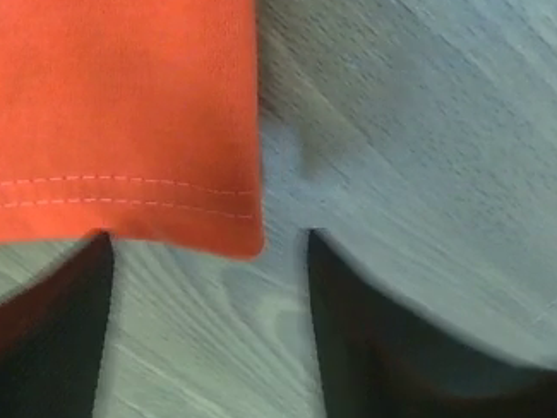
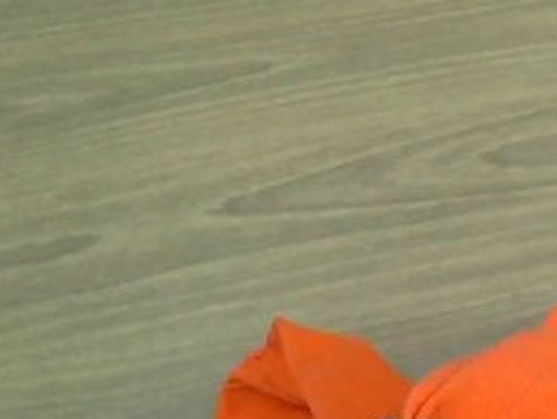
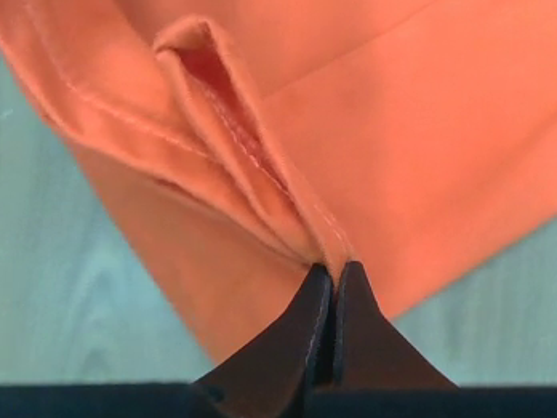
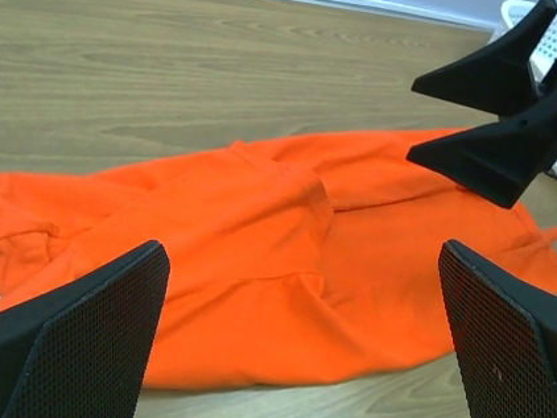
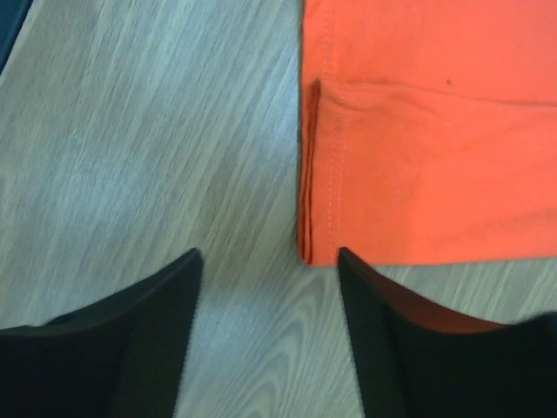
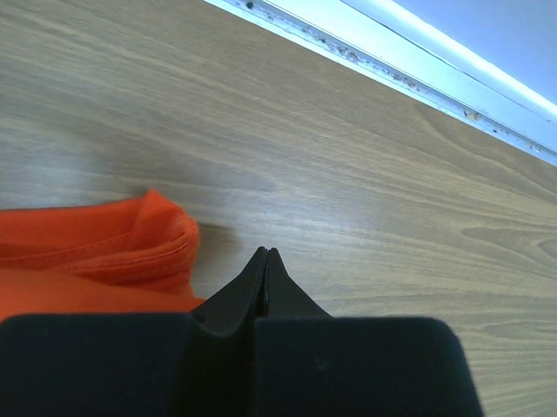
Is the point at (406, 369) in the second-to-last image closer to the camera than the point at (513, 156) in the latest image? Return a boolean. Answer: True
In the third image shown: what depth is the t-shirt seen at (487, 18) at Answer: Approx. 0.232 metres.
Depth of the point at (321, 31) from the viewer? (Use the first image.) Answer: Approx. 0.143 metres.
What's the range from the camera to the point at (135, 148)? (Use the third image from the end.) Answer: Approx. 0.469 metres.
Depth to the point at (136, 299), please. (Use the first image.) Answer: Approx. 0.190 metres.
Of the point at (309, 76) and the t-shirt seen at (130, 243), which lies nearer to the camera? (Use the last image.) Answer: The t-shirt seen at (130, 243).
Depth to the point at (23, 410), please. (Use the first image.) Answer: Approx. 0.084 metres.
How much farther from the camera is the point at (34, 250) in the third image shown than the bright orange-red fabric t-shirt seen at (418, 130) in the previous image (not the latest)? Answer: 0.058 metres.
